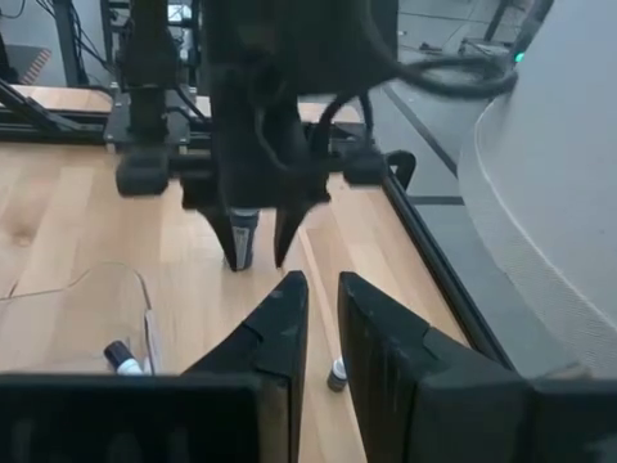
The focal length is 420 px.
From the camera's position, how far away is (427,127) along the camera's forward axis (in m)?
2.938

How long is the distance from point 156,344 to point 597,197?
1.216 feet

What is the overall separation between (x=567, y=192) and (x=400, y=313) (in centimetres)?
6.9

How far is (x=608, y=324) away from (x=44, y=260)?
488mm

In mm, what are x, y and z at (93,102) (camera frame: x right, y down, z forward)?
(-373, -224, 689)

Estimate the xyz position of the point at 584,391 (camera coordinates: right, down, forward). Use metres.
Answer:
(0.023, 0.013, 0.037)

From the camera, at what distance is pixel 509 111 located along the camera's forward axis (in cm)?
14.4

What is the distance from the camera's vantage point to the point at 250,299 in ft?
1.486

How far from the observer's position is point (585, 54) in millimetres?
118

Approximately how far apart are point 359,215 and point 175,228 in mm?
257

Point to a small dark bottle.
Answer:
(242, 241)

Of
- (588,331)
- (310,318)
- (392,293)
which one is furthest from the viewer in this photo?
(392,293)

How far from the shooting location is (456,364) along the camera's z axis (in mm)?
65

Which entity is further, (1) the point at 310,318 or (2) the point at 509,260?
(1) the point at 310,318

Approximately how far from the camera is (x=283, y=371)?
62mm

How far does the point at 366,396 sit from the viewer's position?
8.3 centimetres

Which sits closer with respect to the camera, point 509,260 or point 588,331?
point 588,331

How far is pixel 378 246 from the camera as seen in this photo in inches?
22.07
